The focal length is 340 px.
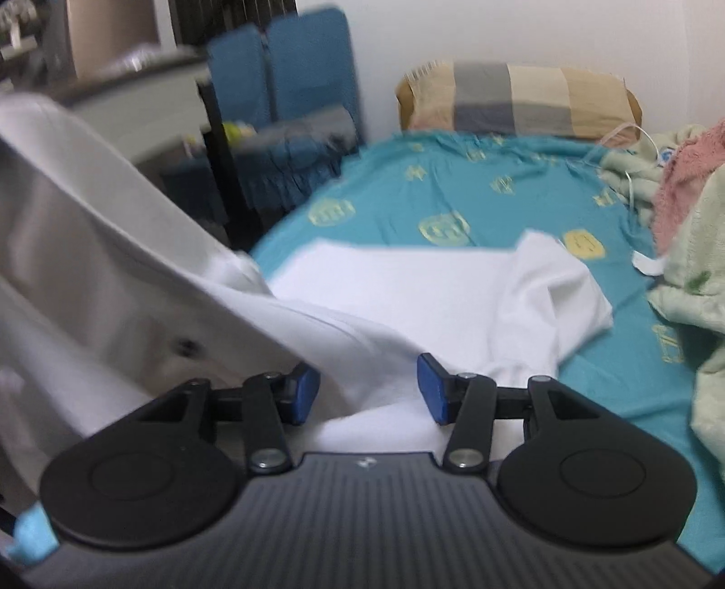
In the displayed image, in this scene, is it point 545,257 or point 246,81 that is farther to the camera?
point 246,81

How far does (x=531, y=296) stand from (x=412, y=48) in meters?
1.169

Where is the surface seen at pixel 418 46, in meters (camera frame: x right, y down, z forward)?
(0.185, -0.868, 1.014)

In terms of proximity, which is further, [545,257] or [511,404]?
[545,257]

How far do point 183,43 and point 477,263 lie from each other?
213.5cm

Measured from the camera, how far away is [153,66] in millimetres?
512

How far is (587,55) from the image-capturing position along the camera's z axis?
77.0 cm

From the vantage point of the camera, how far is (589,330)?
24.6cm

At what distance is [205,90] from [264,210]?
21.34 inches

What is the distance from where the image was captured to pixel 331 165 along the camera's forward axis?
3.333ft

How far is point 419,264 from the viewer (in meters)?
0.369

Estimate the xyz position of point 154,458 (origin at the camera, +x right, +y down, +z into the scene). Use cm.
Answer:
(-4.1, 3.4, 4.8)

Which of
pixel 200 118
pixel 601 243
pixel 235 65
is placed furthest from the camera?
pixel 235 65

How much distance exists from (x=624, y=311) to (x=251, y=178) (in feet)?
3.682

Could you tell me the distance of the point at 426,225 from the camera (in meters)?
0.491

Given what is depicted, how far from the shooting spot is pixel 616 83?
0.699 metres

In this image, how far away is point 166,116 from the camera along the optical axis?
59.0cm

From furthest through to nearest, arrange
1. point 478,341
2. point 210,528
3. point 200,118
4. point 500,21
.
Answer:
point 500,21 → point 200,118 → point 478,341 → point 210,528

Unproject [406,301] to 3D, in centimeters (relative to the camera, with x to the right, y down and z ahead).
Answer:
(3.7, 1.9, 32.4)

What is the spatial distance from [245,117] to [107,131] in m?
0.926

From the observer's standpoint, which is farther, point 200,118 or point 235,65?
point 235,65

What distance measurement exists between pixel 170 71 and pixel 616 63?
133.8 cm

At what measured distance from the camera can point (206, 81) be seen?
65.3 cm
